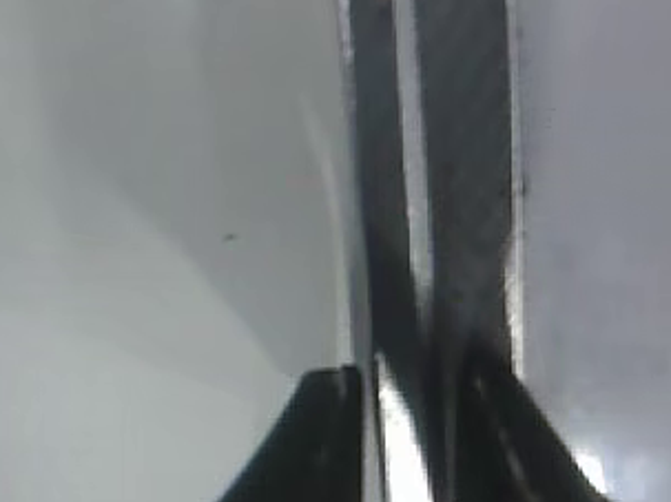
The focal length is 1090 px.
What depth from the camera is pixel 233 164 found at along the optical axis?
0.12 meters

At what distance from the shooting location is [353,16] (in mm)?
110

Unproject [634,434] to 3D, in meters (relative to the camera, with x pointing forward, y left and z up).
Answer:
(0.131, -0.036, -0.022)

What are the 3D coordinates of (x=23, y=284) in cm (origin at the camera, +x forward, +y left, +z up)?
(12.4, 3.4, -0.4)

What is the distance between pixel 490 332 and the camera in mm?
126

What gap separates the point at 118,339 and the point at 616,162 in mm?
59

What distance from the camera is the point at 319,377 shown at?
115 mm

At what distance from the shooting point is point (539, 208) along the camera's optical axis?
0.12 m

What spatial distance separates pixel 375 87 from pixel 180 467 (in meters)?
0.05

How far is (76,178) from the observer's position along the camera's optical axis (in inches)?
4.65

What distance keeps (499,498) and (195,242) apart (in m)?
0.05

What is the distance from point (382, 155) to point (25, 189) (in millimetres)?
38

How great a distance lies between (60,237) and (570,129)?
0.185 ft

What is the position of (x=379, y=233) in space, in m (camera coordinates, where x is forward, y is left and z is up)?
(0.121, -0.005, 0.002)

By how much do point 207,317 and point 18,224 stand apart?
23 millimetres

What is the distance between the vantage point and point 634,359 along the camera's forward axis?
0.13 meters

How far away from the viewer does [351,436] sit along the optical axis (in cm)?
10.2

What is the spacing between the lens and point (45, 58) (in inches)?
4.43
